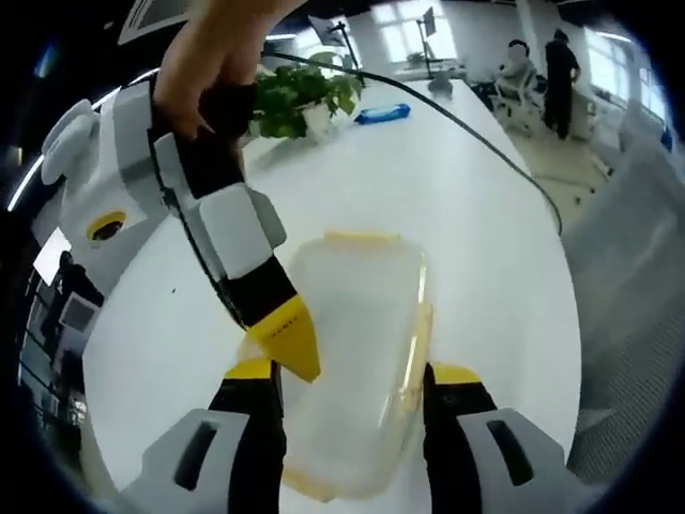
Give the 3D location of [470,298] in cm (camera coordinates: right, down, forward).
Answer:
(11.3, 3.8, 18.9)

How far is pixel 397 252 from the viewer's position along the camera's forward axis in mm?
252

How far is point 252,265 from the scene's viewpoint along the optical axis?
0.077m

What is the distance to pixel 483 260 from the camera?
210mm

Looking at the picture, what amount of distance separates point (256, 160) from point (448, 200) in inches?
27.78

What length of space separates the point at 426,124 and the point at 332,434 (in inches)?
26.24

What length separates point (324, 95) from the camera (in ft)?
1.757

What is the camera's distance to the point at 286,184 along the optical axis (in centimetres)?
46.7

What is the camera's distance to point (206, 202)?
2.58 inches

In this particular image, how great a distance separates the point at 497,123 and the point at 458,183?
1.241ft

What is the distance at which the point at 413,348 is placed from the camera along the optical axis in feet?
0.578

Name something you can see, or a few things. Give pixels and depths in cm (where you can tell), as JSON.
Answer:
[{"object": "clear box", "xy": [359, 359]}, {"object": "yellow latch", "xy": [362, 238], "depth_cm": 28.2}]

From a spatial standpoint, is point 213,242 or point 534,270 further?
point 534,270

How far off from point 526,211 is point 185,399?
50.1cm

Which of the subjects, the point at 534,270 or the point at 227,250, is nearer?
the point at 227,250

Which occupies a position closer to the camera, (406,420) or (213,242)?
(213,242)

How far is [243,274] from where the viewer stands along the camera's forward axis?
0.077 meters

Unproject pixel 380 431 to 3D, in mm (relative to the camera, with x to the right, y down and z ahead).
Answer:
(24, 133, 136)
